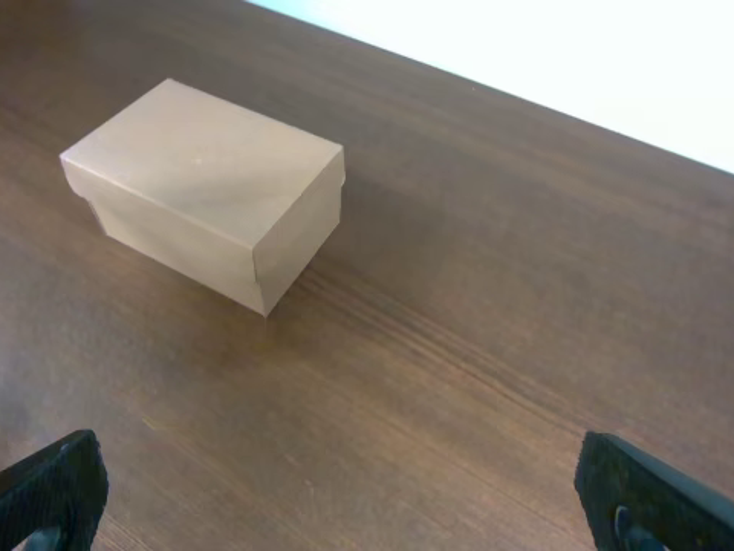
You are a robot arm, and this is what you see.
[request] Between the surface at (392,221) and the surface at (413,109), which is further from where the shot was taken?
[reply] the surface at (413,109)
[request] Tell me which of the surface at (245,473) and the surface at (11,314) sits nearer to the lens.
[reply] the surface at (245,473)
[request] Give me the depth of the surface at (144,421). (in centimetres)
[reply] approx. 37.8 cm
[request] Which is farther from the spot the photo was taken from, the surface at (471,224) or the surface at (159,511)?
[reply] the surface at (471,224)
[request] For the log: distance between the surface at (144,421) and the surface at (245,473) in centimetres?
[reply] approx. 9.1 cm
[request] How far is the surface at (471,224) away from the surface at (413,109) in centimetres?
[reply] approx. 20.5 cm
